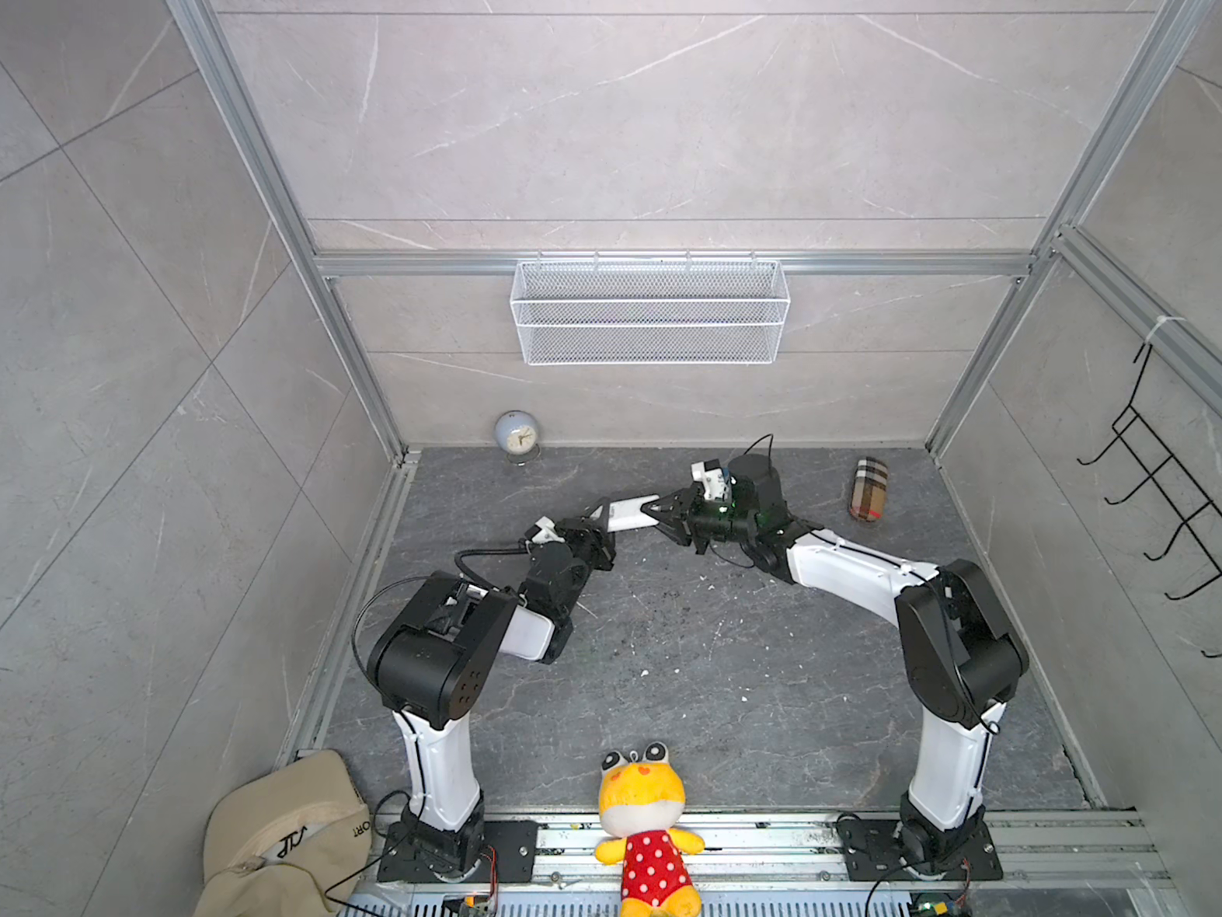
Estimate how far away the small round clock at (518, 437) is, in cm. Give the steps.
Opposite edges: (506, 412), (531, 462)
Physical size ≈ 11.8 cm
Size in pixels = √((531 − 506)² + (462 − 412)²) = 56 px
Focal length ≈ 570 px
Depth = focal length × physical size ÷ size in pixels = 570 × 11.8 ÷ 56 = 120.1 cm
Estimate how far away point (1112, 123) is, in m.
0.782
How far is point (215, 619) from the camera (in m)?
0.759
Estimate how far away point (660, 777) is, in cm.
74.8
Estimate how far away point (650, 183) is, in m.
0.851
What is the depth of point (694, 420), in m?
1.205
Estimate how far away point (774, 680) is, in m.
0.903
